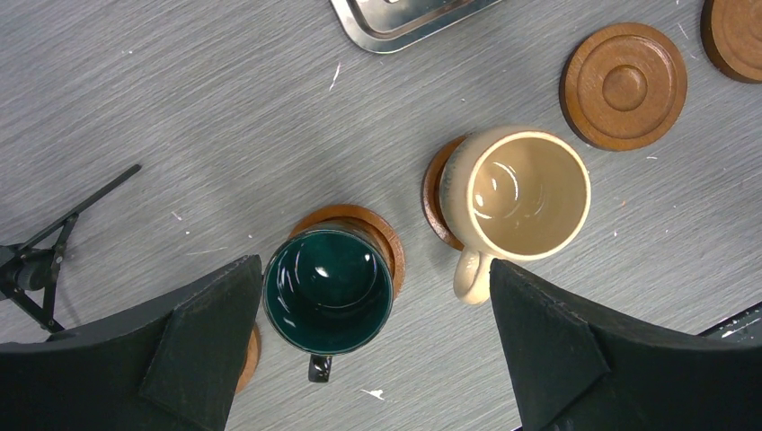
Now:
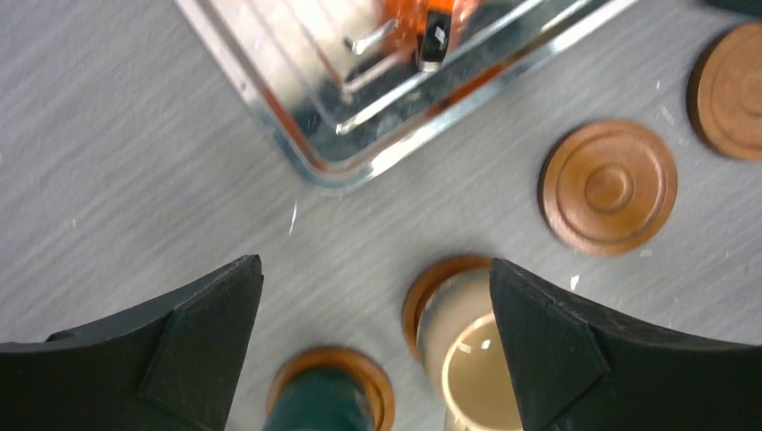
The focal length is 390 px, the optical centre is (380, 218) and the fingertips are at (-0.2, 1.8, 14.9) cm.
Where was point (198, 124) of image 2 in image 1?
out of view
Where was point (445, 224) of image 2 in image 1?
[472, 102]
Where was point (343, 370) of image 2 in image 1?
[362, 223]
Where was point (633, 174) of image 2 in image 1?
[648, 79]
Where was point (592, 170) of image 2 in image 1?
[611, 69]
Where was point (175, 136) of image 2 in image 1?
out of view
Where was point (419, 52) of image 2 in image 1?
out of view
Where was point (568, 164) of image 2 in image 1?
[589, 61]
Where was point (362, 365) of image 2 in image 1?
[380, 223]
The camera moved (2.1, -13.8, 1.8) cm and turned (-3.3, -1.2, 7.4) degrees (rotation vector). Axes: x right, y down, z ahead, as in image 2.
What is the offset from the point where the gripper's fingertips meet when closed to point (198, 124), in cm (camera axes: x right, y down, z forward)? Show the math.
Match in image 1: out of view, so can't triangulate
Depth by eye: about 30.1 cm
Right of the camera: about -14.2 cm
Down from the camera: about -7.3 cm
From the fingertips = (right, down, depth) - fingertips = (-14.2, -7.3, 30.1) - (-0.2, 1.8, 14.9) = (-14.0, -9.1, 15.2) cm
Between the fingers? no
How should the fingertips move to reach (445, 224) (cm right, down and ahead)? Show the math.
Match in image 1: (472, 102)
Lens distortion: small
Without the rotation = (472, 102) rotated by (3.3, 1.2, -7.4) degrees = (465, 65)
Shift in y = 65 - 224 = -159 px
Pixels from centre = 65 - 218 = -153 px
Depth = (focal length * move down - pixels from centre * move ahead) / shift = (390 * (-13.8) - (-153) * 1.8) / (-159) = (-5382 - (-275.4)) / (-159) = -5106.6 / (-159) = 32.1 cm
Right of the camera = (x - centre x) * depth / focal length = (445 - 380) * 32.1 / 390 = 5.3 cm
Down from the camera = (y - centre y) * depth / focal length = (224 - 218) * 32.1 / 390 = 0.5 cm
From the fingertips = (right, down, depth) - fingertips = (5.3, 0.5, 32.1) - (-0.2, 1.8, 14.9) = (5.5, -1.3, 17.2) cm
Between the fingers? no
